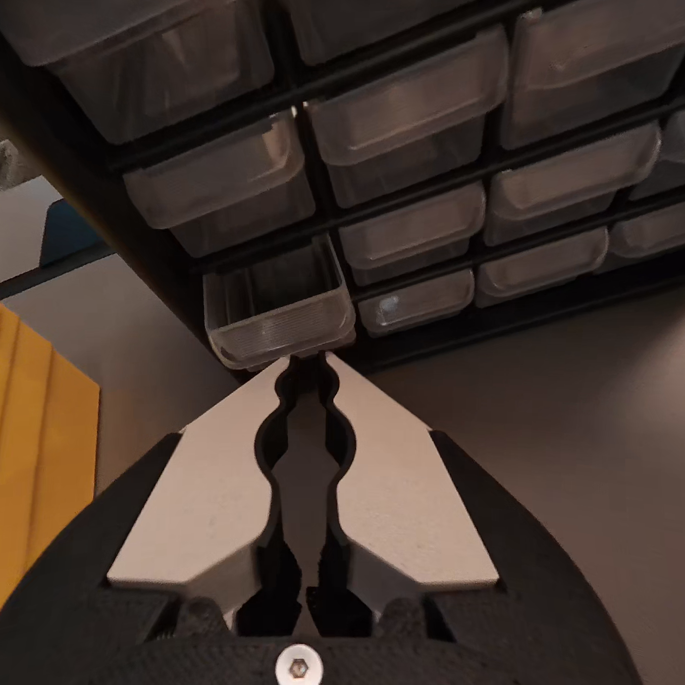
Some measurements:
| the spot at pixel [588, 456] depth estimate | 20.0 cm |
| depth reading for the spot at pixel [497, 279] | 19.9 cm |
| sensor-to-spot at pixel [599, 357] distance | 22.7 cm |
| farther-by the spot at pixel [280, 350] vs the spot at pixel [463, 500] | 7.3 cm |
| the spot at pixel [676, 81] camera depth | 14.8 cm |
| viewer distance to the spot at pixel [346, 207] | 15.3 cm |
